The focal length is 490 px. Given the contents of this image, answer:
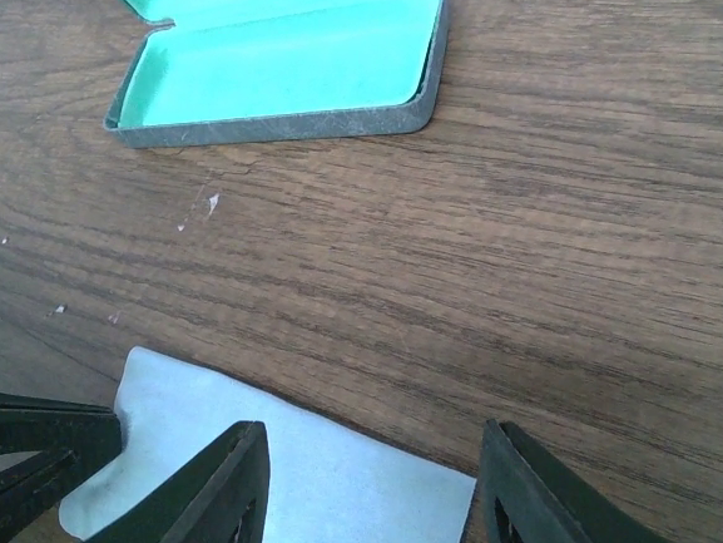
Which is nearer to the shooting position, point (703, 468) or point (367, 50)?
point (703, 468)

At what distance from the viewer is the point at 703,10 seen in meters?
0.17

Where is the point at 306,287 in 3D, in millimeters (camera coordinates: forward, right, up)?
(181, -20, -6)

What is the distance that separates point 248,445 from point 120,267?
16.4cm

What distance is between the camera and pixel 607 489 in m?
0.12

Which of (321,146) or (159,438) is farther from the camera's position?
(321,146)

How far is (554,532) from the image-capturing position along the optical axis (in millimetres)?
63

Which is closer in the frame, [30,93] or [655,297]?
[655,297]

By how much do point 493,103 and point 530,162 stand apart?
32mm

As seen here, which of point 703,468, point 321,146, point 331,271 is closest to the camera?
point 703,468

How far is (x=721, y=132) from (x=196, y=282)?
0.638 feet

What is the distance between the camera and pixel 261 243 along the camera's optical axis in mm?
197

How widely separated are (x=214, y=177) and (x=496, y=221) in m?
0.13

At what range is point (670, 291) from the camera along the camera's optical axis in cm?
14.0

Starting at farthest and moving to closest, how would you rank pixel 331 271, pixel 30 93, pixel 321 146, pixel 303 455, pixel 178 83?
pixel 30 93 > pixel 178 83 > pixel 321 146 > pixel 331 271 > pixel 303 455

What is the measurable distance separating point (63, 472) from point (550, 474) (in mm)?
159

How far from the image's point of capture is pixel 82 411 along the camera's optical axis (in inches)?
6.65

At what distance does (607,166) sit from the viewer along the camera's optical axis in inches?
6.36

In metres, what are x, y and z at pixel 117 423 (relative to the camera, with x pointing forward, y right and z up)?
(0.177, -0.089, -0.055)

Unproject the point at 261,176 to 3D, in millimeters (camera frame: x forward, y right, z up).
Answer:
(212, -43, 41)

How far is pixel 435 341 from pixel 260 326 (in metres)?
0.07

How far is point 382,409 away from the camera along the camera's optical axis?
0.505 ft

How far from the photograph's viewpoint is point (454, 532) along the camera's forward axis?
0.434 feet
